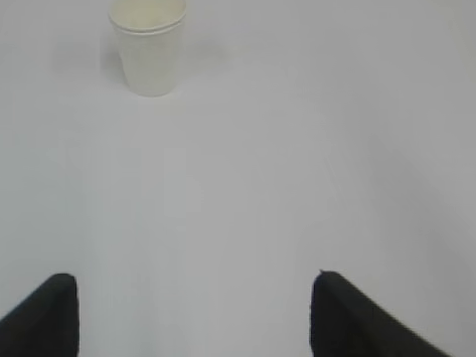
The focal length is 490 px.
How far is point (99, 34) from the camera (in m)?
0.576
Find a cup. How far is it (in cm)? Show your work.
Position in the image: (147, 14)
Edges: (117, 41), (179, 41)
Apparent size = 179 - 117 = 62 px
Actual size ≈ 5.8 cm
Distance from the camera = focal length * actual size / apparent size = 490 * 5.8 / 62 = 45.8 cm
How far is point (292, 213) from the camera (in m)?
0.424
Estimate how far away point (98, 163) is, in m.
0.454
